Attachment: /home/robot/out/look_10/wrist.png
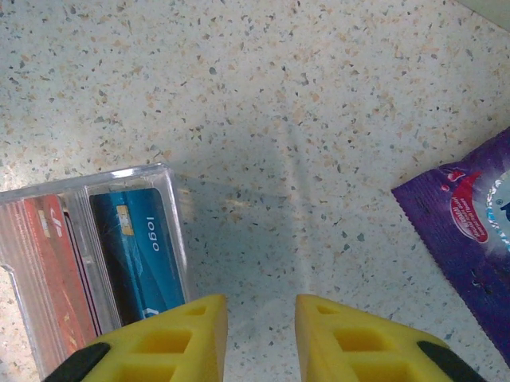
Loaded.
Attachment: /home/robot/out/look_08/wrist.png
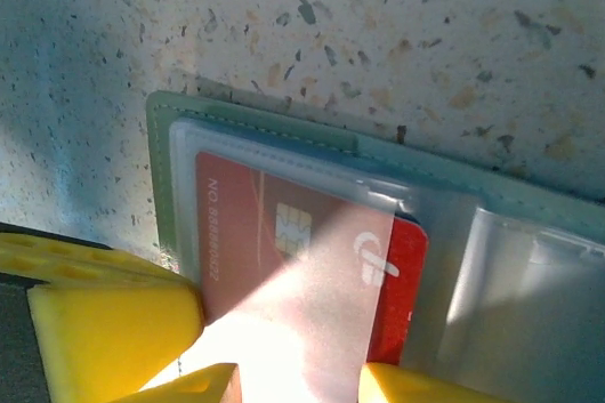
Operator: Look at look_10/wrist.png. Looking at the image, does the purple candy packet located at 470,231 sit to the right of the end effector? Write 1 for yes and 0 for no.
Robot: 1
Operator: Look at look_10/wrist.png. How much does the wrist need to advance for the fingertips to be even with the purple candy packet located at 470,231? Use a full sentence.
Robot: The forward offset of the purple candy packet located at 470,231 from the gripper's fingertips along the gripper's pointing direction is 5.7 centimeters.
